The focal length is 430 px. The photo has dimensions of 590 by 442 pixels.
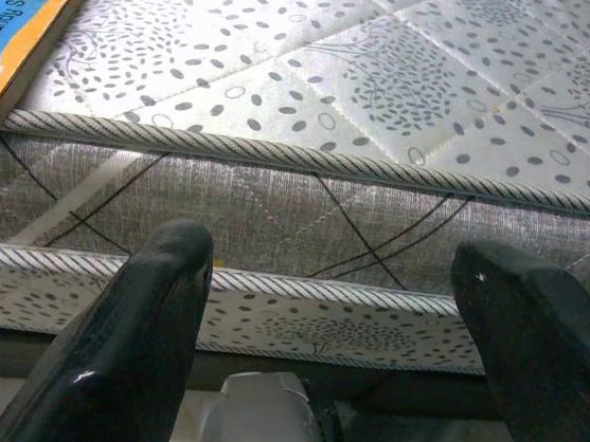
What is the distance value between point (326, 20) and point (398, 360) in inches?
9.90

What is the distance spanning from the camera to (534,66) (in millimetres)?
273

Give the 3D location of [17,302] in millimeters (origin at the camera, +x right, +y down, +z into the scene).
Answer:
(-175, 52, 277)

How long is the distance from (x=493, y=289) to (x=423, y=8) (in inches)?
10.61

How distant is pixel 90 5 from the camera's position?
249mm

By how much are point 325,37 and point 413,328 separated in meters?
0.188

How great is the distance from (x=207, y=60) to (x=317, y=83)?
0.198 feet

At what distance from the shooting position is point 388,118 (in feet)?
0.741

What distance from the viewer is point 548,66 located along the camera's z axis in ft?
0.904

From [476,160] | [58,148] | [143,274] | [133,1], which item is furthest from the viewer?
[133,1]

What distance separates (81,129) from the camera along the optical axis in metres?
0.188

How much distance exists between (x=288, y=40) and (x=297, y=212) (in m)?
0.112

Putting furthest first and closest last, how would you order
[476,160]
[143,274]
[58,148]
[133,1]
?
1. [133,1]
2. [476,160]
3. [58,148]
4. [143,274]

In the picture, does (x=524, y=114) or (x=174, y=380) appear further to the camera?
(x=524, y=114)

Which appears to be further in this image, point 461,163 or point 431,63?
point 431,63

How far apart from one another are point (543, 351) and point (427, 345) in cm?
24.8

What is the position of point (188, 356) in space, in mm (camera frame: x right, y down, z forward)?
(-21, 27, 84)

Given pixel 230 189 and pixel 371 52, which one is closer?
pixel 230 189

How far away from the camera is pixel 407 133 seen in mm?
222

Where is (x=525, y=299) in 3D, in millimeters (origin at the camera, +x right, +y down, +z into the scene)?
(38, 13, 70)

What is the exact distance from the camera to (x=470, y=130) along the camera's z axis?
0.756ft

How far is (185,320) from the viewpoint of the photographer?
8.0 centimetres

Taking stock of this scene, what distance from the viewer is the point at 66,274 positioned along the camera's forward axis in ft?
0.764
